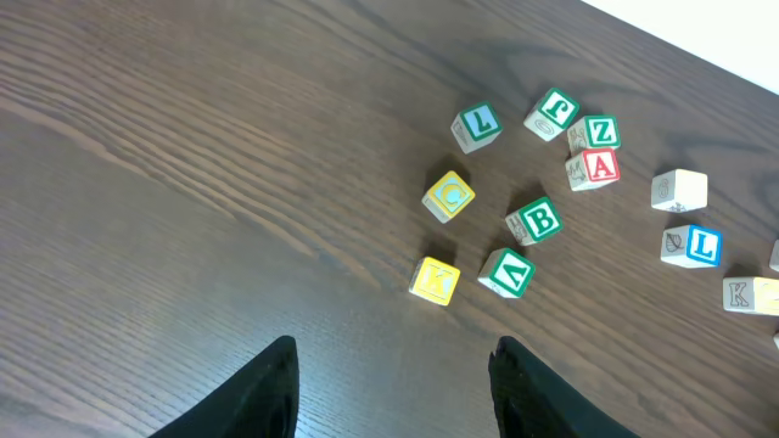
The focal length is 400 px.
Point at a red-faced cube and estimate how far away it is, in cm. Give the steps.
Pixel: (590, 168)
Endpoints: (588, 150), (597, 188)
Size in the image = √((597 − 588)² + (188 − 150)²) = 39 px
True size ≈ 3.4 cm
Depth = focal length × true size ÷ size in the image = 400 × 3.4 ÷ 39 = 34.9 cm
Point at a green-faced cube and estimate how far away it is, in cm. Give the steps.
Pixel: (477, 128)
Endpoints: (456, 136), (497, 118)
Size in the image = √((497 − 456)² + (136 − 118)²) = 45 px
True size ≈ 3.8 cm
Depth = focal length × true size ÷ size in the image = 400 × 3.8 ÷ 45 = 33.8 cm
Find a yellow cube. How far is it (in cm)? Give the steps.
Pixel: (436, 275)
Endpoints: (415, 273), (454, 289)
Size in the image = √((454 − 415)² + (289 − 273)²) = 42 px
True size ≈ 3.2 cm
Depth = focal length × true size ÷ size in the image = 400 × 3.2 ÷ 42 = 30.5 cm
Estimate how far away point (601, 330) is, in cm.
34.5
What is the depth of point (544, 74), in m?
0.384
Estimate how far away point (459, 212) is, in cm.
34.9
